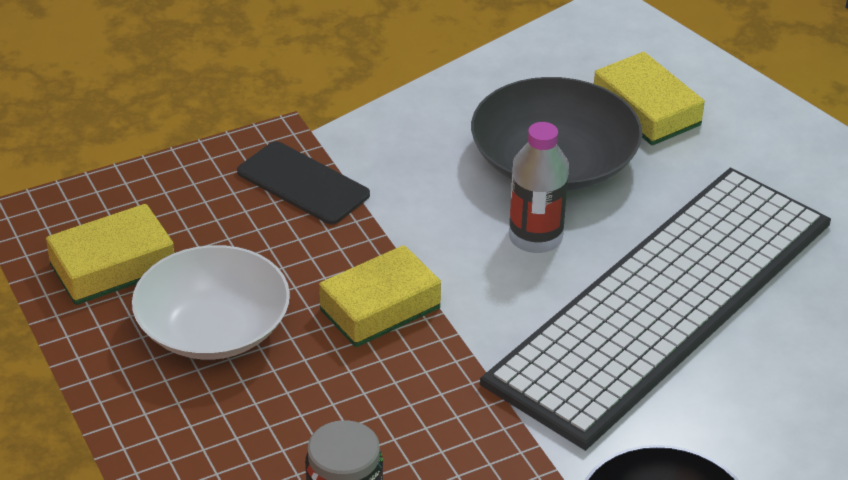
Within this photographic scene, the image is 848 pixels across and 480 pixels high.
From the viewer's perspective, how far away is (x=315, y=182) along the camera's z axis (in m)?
2.038

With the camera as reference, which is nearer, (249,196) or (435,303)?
(435,303)

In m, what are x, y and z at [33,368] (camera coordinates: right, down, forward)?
(-0.576, 0.190, 2.745)

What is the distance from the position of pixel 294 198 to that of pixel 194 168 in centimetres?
12.9

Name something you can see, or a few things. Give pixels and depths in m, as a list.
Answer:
- keyboard [654,307]: 1.883 m
- sponge [108,253]: 1.901 m

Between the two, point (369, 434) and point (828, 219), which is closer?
point (369, 434)

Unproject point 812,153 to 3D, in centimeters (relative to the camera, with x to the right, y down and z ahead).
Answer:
(43.8, -9.8, 210.0)

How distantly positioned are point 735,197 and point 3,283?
1319 millimetres

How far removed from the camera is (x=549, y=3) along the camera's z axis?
3.470 m

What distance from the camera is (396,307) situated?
1.859m

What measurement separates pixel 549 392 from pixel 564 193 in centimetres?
24.0

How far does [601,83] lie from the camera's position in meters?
2.148

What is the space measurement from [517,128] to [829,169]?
352 mm

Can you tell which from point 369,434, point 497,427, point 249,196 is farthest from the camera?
point 249,196

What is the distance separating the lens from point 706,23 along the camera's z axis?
342.8 centimetres

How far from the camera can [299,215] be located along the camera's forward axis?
2009 mm

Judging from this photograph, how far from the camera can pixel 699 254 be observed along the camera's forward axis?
1.944 metres

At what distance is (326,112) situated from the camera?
3.214 metres
